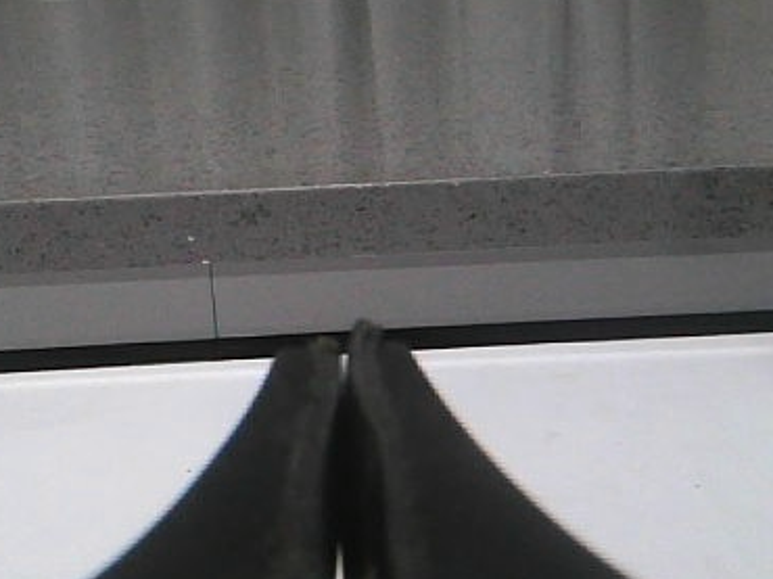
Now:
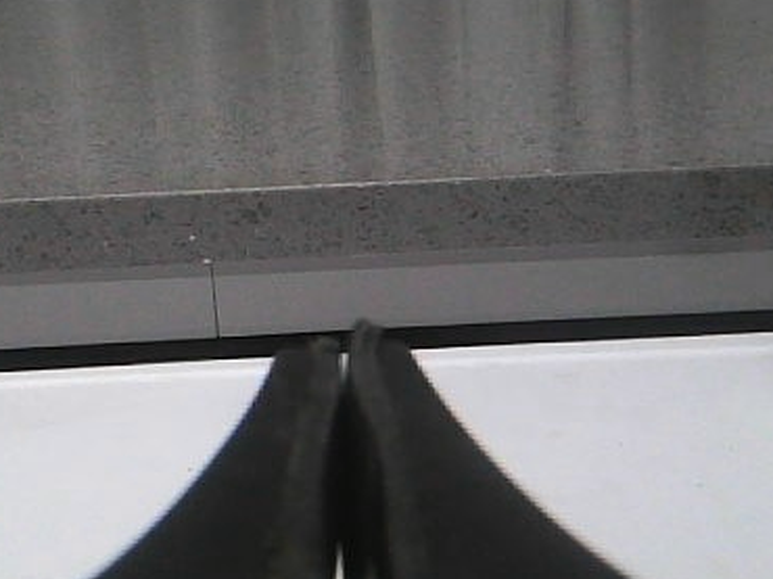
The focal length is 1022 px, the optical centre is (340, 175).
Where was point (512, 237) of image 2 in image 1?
[511, 237]
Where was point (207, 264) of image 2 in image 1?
[206, 265]
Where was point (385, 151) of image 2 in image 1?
[384, 152]
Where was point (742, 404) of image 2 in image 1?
[741, 404]
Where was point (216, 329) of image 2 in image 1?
[215, 329]
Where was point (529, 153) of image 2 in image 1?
[528, 154]
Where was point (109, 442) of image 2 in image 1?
[108, 442]
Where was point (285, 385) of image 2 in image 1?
on the gripper
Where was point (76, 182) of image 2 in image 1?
[75, 184]
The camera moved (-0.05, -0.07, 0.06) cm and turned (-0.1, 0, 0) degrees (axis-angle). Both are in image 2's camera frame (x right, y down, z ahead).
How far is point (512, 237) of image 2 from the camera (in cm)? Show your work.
Match in image 1: (511, 237)
Lens distortion: small
Corrected for the turn = (511, 237) rotated by (0.1, 0, 0) degrees = (511, 235)
Shift in y = 235 - 237 = -2 px, too small to triangulate
Estimated depth ≈ 52.4 cm
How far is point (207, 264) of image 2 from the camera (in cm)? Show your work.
Match in image 1: (206, 265)
Lens distortion: small
Corrected for the turn = (206, 265) rotated by (0.1, 0, 0) degrees = (206, 263)
Shift in x = 206 - 207 = -1 px, too small to triangulate
Estimated depth ≈ 52.9 cm
